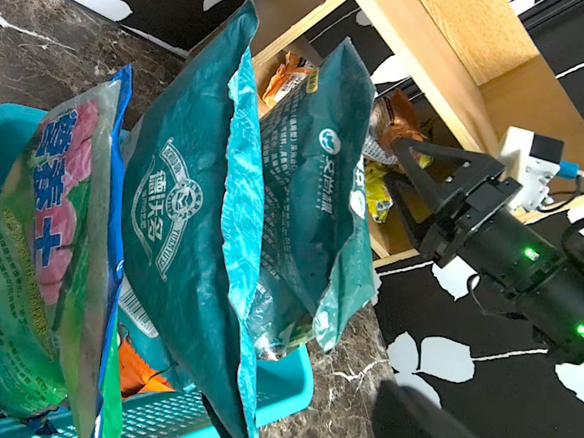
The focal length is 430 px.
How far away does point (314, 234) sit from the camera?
0.983 ft

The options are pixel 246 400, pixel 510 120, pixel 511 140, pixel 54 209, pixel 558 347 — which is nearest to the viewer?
pixel 246 400

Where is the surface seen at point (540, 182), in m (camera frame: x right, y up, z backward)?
(0.219, 0.036, -0.475)

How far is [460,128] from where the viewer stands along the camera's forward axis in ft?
1.547

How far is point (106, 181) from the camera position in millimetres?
189

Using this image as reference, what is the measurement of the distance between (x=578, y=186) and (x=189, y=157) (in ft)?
1.477

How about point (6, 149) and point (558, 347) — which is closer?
point (6, 149)

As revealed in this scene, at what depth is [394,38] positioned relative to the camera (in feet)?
1.350

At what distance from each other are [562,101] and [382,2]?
0.967 ft

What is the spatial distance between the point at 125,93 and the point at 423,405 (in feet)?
0.590

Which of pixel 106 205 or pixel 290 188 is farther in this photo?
pixel 290 188

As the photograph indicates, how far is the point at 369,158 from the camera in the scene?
520 mm

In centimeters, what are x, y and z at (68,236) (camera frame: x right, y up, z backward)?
(-10.7, -0.9, -18.9)

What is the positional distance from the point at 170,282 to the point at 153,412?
0.758ft

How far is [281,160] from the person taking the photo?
1.068ft

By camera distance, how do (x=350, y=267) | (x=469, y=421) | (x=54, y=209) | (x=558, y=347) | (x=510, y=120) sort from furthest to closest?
1. (x=469, y=421)
2. (x=510, y=120)
3. (x=558, y=347)
4. (x=350, y=267)
5. (x=54, y=209)

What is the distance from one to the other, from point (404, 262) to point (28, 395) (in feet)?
2.776

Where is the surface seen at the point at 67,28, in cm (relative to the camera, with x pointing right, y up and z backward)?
(-29.1, 23.5, -48.6)

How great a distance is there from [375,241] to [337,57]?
30.2cm

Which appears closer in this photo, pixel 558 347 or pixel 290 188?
pixel 290 188

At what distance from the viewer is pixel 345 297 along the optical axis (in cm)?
28.8

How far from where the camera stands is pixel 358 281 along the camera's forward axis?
0.960 ft

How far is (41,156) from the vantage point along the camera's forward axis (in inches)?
8.30
